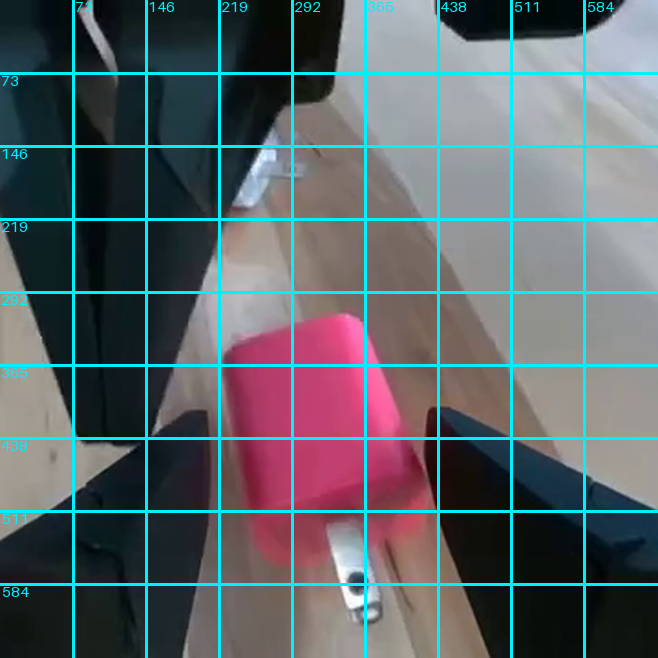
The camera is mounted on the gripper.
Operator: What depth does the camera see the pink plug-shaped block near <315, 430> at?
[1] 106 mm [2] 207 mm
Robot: [1]
